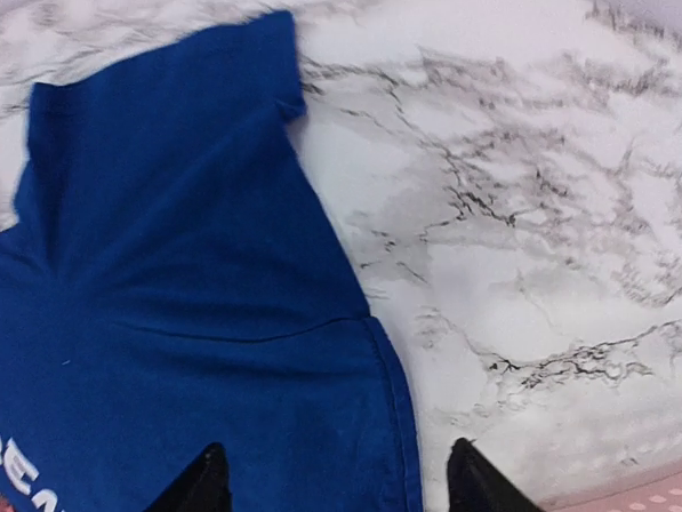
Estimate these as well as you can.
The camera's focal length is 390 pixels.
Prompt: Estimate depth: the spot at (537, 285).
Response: 16.4 cm from the camera.

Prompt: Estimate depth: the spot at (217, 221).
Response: 16.9 cm from the camera.

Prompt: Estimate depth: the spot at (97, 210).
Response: 17.3 cm from the camera.

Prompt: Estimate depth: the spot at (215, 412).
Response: 16.1 cm from the camera.

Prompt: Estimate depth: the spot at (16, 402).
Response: 16.2 cm from the camera.

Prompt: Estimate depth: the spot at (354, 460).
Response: 15.6 cm from the camera.

